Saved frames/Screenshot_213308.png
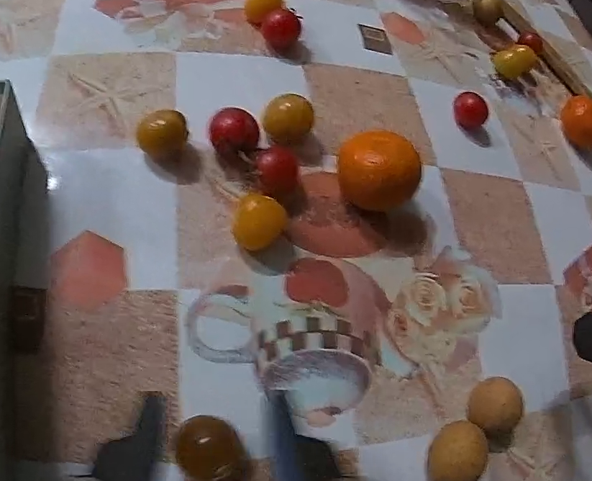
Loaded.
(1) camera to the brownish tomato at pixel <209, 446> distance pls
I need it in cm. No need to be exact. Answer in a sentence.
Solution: The brownish tomato at pixel <209, 446> is at a depth of 13 cm.
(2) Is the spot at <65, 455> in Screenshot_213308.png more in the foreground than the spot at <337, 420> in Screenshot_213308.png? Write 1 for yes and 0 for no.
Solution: 1
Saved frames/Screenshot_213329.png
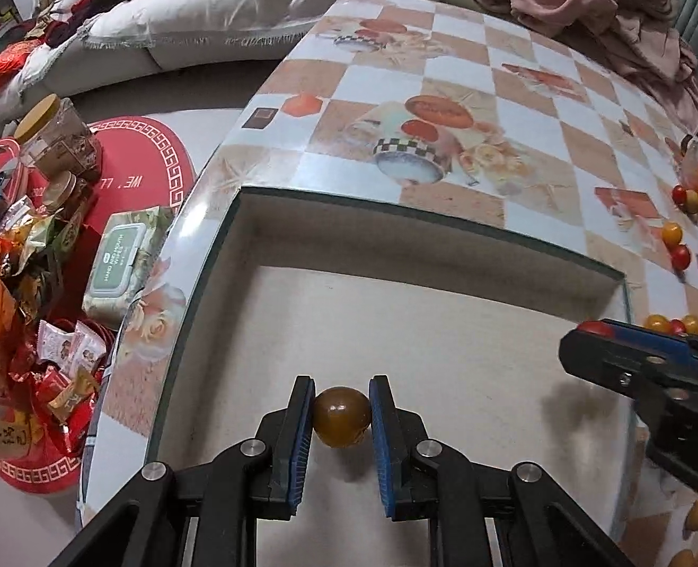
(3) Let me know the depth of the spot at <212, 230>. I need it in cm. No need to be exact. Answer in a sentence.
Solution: From the lens, the spot at <212, 230> is about 18 cm away.
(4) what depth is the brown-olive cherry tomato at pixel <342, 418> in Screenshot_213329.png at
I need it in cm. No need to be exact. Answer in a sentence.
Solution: Relative to the camera, the brown-olive cherry tomato at pixel <342, 418> in Screenshot_213329.png sits at a depth of 10 cm.
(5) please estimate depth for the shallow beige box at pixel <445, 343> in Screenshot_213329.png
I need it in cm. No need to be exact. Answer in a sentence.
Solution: Measured from the camera, the shallow beige box at pixel <445, 343> in Screenshot_213329.png is 15 cm away.
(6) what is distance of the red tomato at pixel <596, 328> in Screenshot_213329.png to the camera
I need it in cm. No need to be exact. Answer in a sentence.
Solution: Along the camera's viewing axis, the red tomato at pixel <596, 328> in Screenshot_213329.png is 11 cm out.
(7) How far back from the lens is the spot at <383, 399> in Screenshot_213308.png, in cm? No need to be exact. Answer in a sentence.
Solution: The range from the camera to the spot at <383, 399> in Screenshot_213308.png is 17 cm.
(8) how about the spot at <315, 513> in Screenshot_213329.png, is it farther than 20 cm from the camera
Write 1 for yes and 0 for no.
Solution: 0
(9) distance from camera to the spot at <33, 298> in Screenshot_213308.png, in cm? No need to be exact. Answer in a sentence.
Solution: Looking through the camera, the spot at <33, 298> in Screenshot_213308.png is about 14 cm away.
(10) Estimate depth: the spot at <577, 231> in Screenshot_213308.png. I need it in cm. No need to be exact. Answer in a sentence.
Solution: The range from the camera to the spot at <577, 231> in Screenshot_213308.png is 24 cm.
